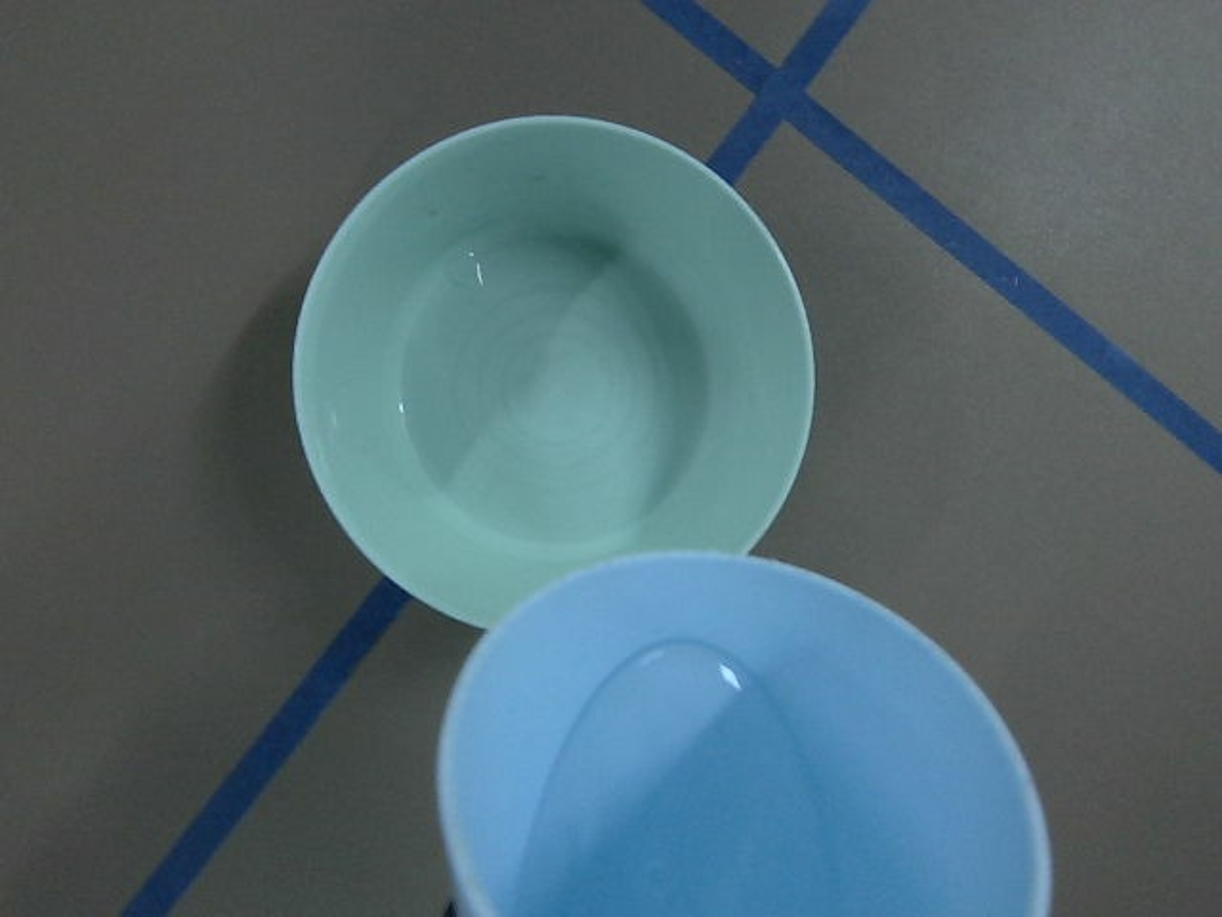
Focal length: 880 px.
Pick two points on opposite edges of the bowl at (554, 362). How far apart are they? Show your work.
Actual size ≈ 12.1 cm
Opposite edges: (300, 429), (795, 285)
Apparent size = √((795 - 300)² + (429 - 285)²) = 516 px
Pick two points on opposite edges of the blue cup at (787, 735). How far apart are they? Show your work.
Actual size ≈ 8.2 cm
Opposite edges: (442, 735), (1009, 735)
Apparent size = 1009 - 442 = 567 px
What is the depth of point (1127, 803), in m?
0.261
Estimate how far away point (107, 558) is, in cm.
23.9
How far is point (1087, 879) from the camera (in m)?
0.261
